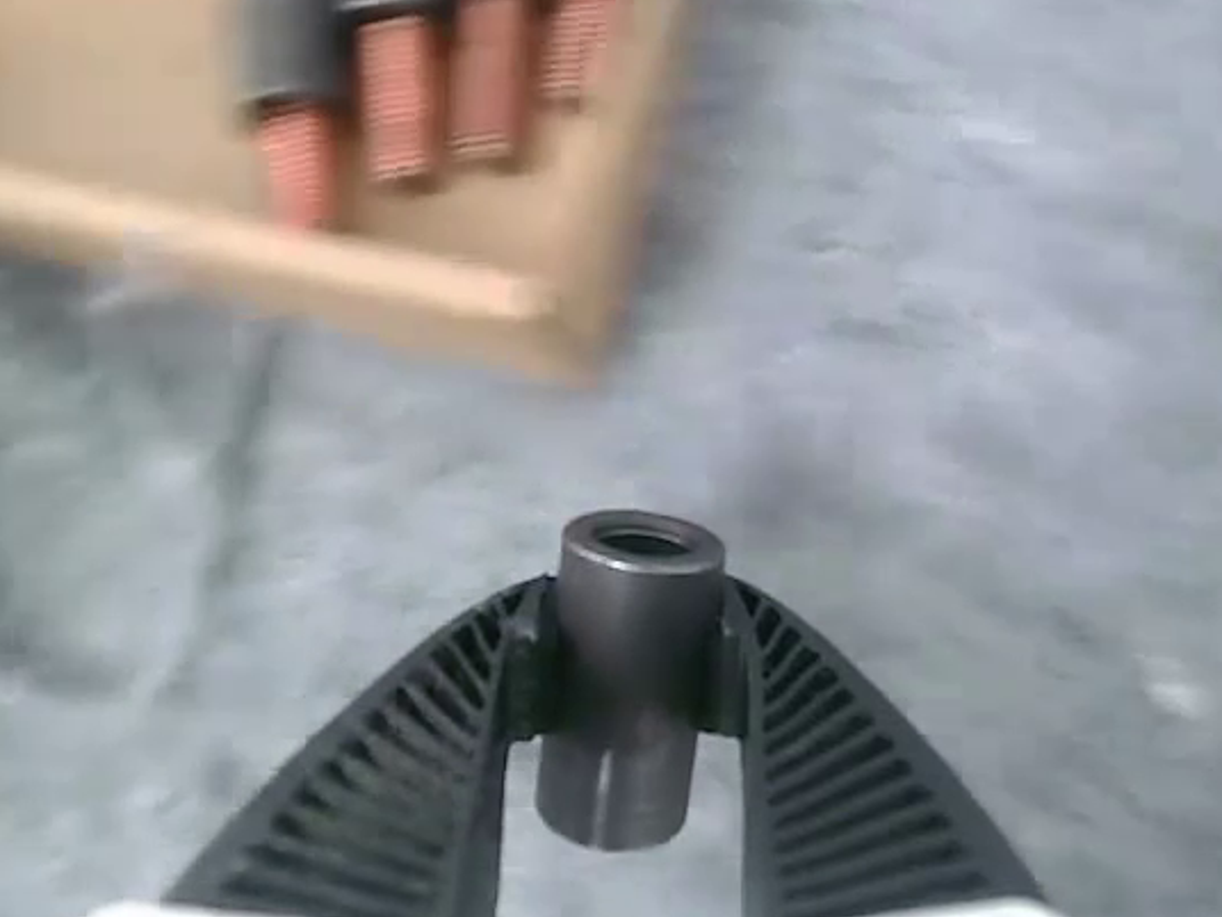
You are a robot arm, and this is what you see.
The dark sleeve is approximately 1.8 cm in width.
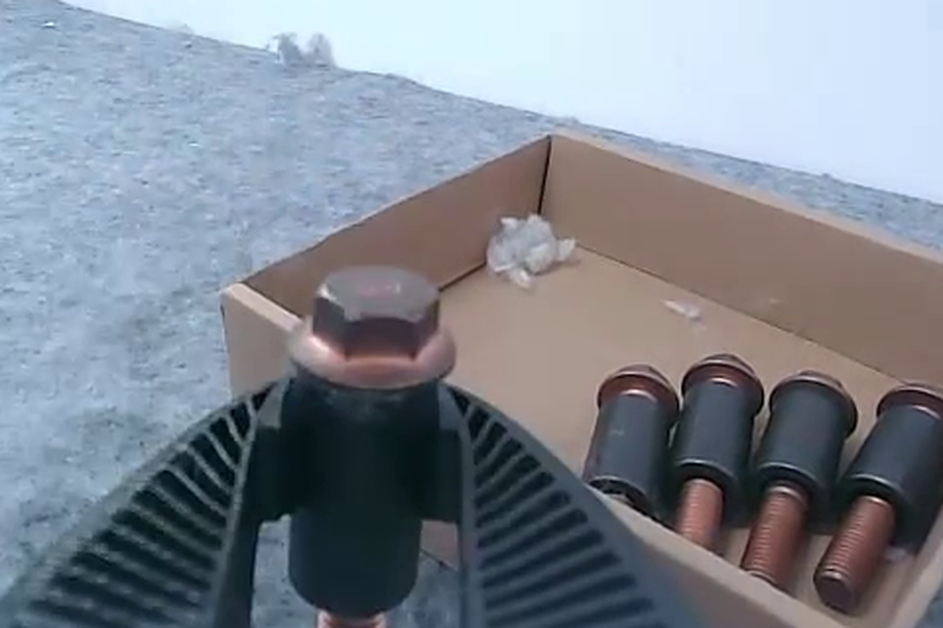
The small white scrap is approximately 2.3 cm in width.
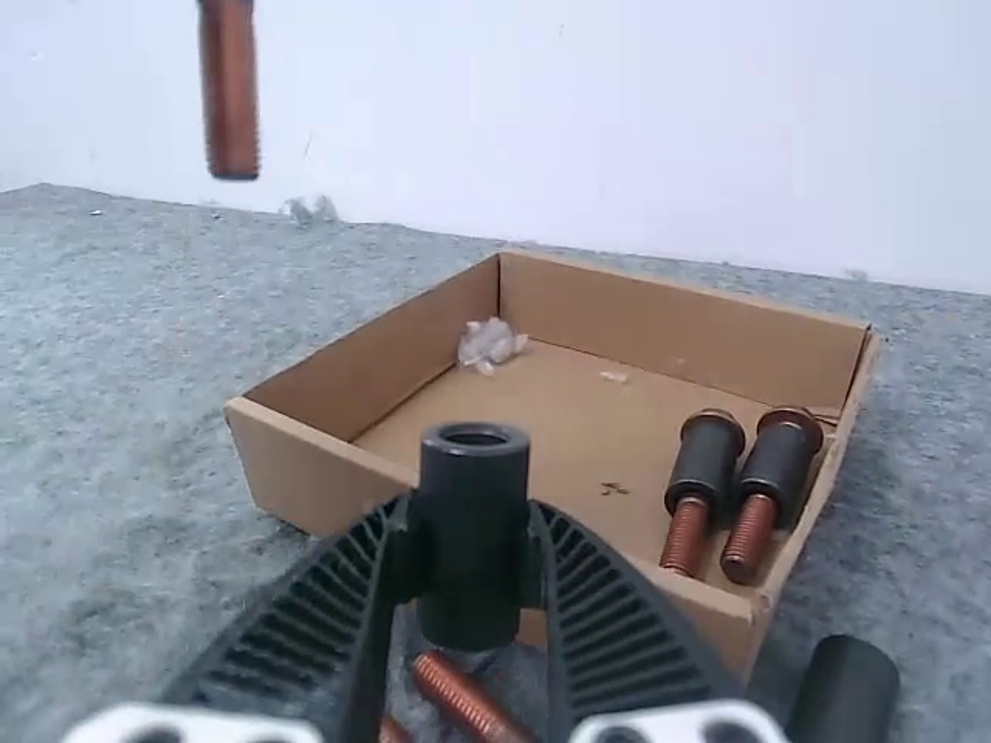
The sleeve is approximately 1.7 cm in width.
